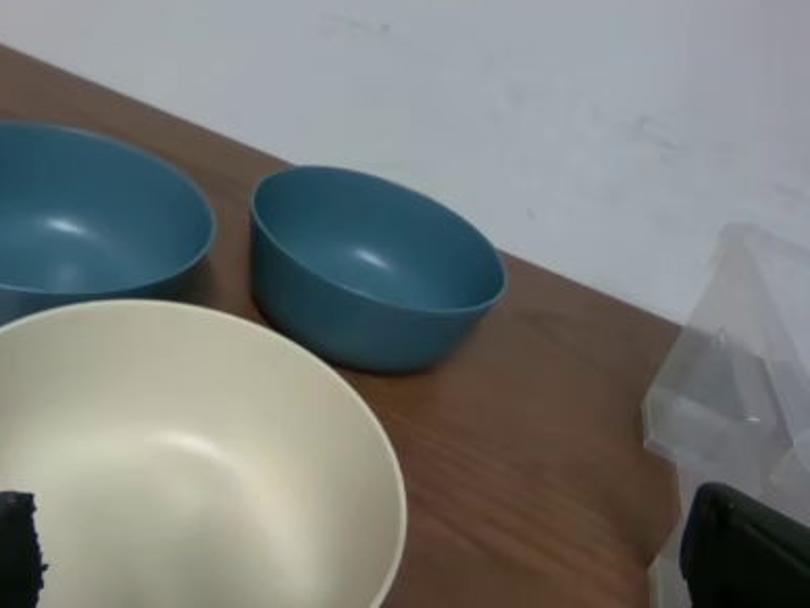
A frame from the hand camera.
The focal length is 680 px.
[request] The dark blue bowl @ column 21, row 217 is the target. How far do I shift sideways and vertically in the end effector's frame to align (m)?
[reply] It's 0.19 m to the left and 0.07 m down in the gripper's frame.
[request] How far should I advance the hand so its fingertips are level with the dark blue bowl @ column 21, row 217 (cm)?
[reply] Roughly 31 cm.
